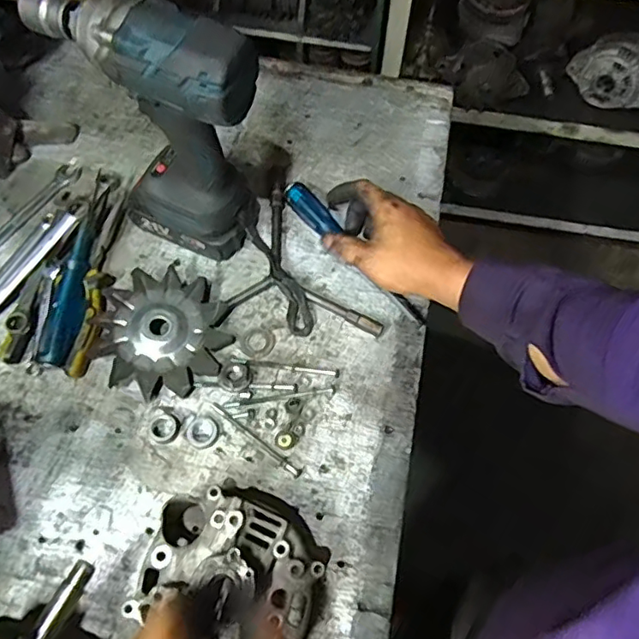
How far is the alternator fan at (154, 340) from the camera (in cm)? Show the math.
Edges: (98, 339), (235, 339)
True size ≈ 12.5 cm
Size in the image = 235 - 98 = 137 px
Focal length ≈ 570 px
Depth = focal length * true size / size in the image = 570 * 12.5 / 137 = 52.0 cm
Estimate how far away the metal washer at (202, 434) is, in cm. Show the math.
Edges: (185, 432), (220, 432)
True size ≈ 3.0 cm
Size in the image = 220 - 185 = 35 px
Depth = focal length * true size / size in the image = 570 * 3.0 / 35 = 48.9 cm
